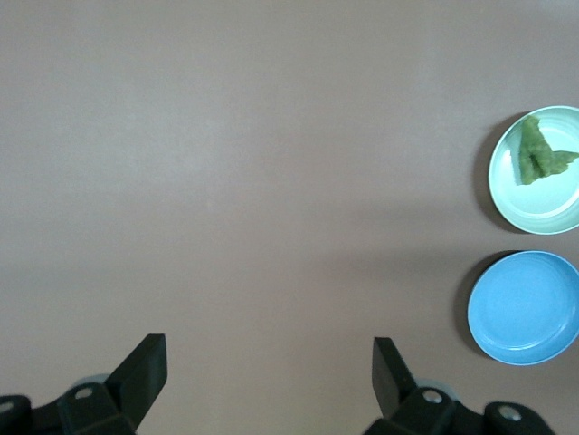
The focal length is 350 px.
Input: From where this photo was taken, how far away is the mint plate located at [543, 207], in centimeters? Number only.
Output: 56.0
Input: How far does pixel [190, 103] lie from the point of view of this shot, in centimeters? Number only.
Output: 53.8
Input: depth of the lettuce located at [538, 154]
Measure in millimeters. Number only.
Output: 530
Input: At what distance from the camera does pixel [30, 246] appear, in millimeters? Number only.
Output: 566
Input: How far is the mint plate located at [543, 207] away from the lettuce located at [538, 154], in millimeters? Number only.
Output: 89
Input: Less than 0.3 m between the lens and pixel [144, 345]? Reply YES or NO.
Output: YES
